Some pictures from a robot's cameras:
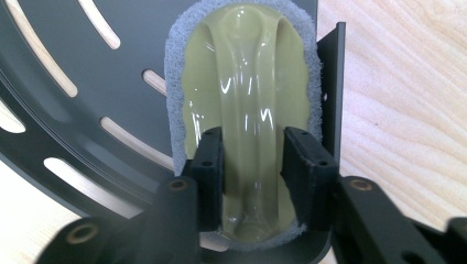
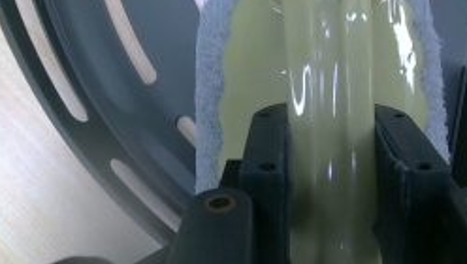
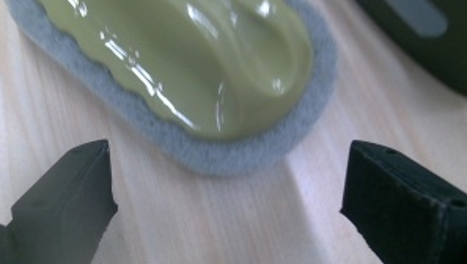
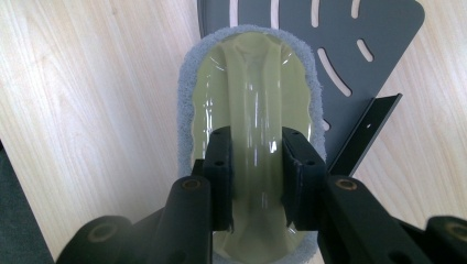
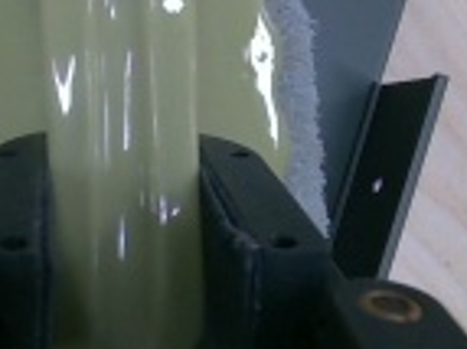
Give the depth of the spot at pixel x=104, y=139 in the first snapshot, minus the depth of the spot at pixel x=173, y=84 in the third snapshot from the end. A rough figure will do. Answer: 32 mm
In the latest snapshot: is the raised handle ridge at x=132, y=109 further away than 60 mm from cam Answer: Yes
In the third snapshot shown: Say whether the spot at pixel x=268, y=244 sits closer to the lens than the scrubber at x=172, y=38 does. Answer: No
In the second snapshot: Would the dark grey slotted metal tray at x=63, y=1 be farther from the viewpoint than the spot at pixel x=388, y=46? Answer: Yes
